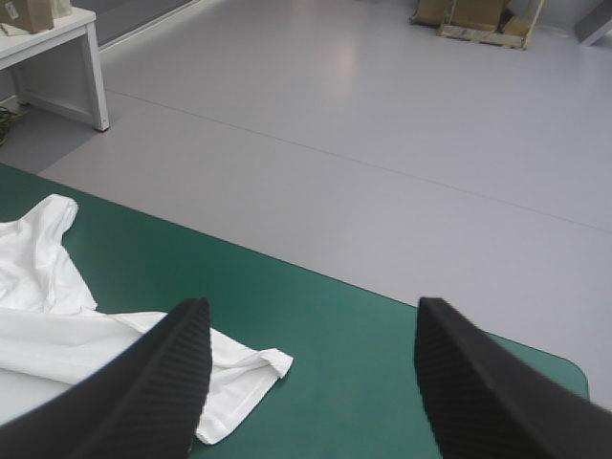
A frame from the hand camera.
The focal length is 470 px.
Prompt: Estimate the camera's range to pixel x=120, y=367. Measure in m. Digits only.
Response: 0.09

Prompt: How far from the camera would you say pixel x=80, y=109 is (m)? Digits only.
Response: 2.56

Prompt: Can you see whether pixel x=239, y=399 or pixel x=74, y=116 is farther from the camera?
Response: pixel x=74, y=116

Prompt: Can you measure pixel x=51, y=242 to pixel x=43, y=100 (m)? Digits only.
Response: 2.17

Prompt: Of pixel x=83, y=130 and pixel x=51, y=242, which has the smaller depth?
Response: pixel x=51, y=242

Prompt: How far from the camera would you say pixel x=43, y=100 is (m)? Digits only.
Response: 2.61

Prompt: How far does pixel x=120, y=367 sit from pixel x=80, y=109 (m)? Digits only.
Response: 2.79

